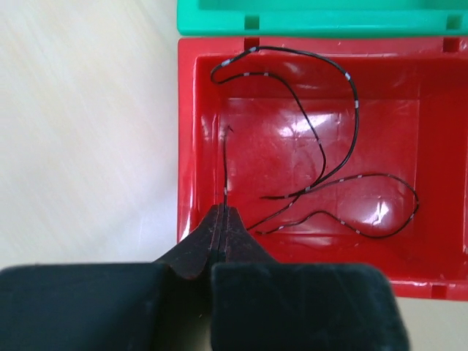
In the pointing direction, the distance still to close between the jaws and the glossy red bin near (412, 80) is 6.4 centimetres.
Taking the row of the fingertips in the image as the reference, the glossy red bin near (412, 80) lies above it.
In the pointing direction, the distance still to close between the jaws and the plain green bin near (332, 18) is 5.8 centimetres.
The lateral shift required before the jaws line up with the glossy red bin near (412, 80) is 10.7 centimetres to the right.
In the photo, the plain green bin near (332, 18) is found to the right of the gripper.
